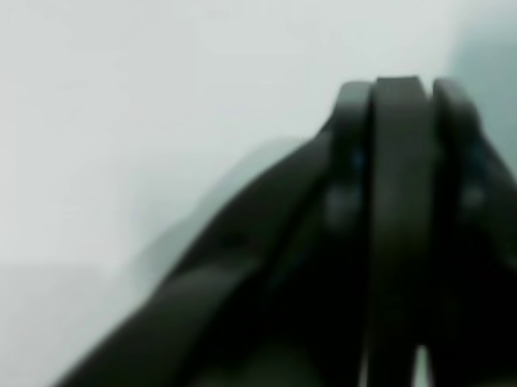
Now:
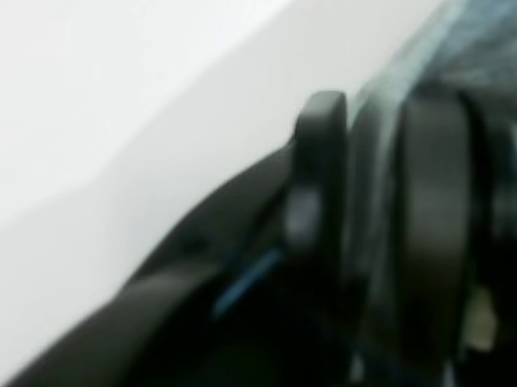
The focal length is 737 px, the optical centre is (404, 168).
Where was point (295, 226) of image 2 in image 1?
on the gripper
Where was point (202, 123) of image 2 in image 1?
out of view
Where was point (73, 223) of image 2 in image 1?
out of view
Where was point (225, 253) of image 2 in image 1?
on the gripper
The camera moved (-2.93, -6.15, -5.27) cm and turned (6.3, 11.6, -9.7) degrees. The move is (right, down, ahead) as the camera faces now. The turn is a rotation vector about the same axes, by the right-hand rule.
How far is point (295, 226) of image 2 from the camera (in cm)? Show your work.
In image 1: it moves with the camera, so can't triangulate
Estimated depth: about 8.8 cm
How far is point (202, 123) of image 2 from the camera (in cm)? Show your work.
In image 1: out of view, so can't triangulate
Estimated depth: about 18.5 cm
